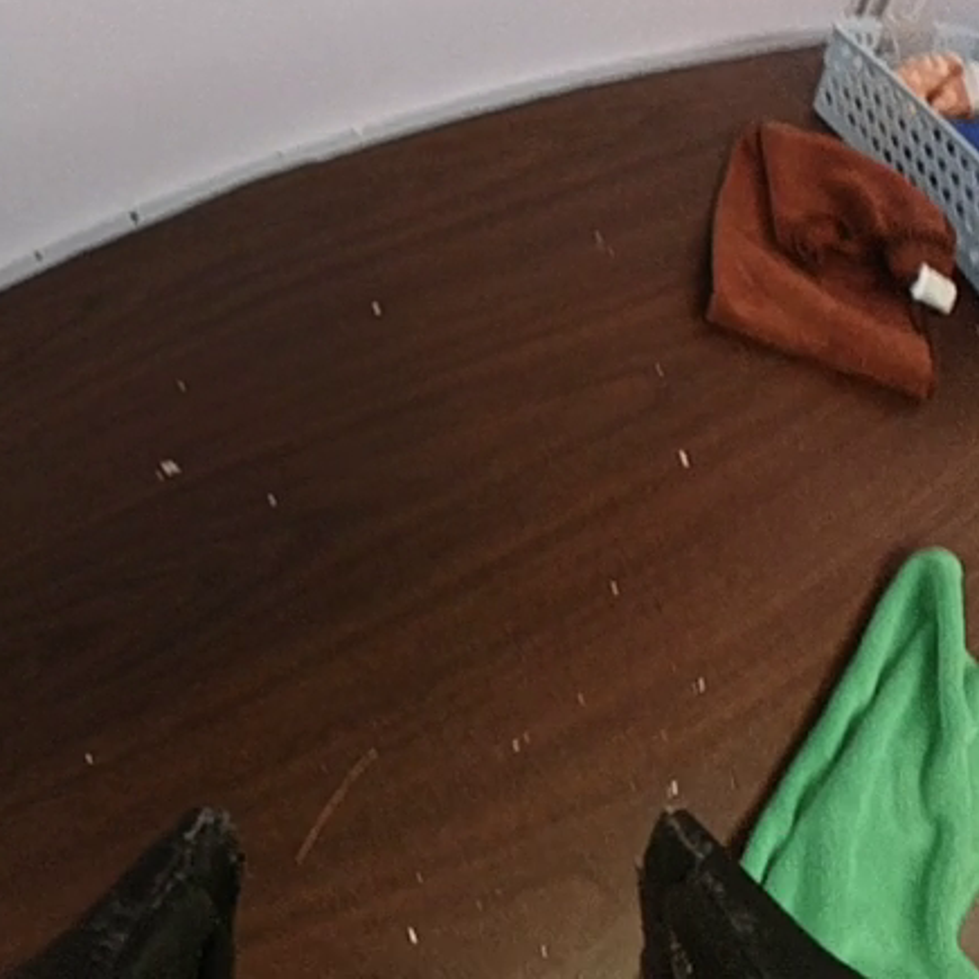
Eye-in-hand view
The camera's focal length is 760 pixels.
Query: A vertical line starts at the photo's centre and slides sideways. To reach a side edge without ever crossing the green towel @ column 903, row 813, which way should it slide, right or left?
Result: Left.
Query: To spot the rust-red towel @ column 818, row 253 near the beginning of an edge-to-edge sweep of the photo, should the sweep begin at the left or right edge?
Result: Right.
